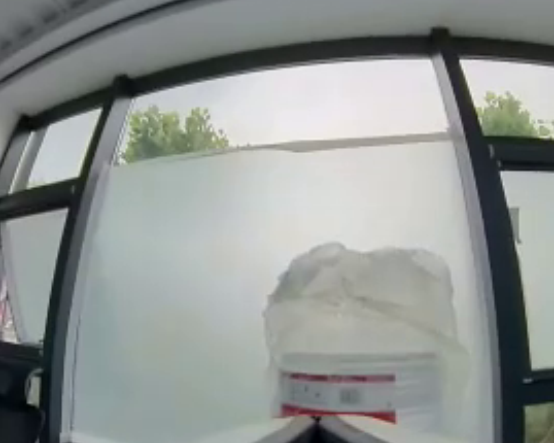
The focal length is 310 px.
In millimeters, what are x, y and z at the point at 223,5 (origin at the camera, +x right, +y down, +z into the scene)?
(-250, -973, 1281)

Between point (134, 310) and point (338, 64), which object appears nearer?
point (134, 310)

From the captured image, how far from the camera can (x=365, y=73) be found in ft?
4.450

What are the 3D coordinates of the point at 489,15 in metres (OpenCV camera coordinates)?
(0.940, -0.989, 1.138)

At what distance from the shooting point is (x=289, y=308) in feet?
1.240

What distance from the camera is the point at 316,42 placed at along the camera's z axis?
145.0 cm

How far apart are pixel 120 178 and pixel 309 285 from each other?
1379 mm

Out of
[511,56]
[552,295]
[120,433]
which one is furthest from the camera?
[511,56]

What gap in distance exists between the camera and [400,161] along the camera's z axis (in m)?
1.131

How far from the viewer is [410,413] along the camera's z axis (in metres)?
0.303

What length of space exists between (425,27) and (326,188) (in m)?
0.957

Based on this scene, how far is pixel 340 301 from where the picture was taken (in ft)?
1.146

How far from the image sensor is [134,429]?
0.968 metres

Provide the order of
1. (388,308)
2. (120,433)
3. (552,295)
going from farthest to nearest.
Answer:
(120,433)
(552,295)
(388,308)

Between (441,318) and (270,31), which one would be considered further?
(270,31)

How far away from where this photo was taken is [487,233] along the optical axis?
34.12 inches

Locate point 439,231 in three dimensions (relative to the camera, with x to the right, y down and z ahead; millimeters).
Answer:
(561, 26, 991)

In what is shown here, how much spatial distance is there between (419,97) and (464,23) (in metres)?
0.483

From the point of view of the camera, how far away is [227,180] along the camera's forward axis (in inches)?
50.38

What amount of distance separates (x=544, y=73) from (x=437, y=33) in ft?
1.867

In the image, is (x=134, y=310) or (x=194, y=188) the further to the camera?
(x=194, y=188)

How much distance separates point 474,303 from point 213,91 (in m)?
1.487

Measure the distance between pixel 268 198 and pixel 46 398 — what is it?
1.221m
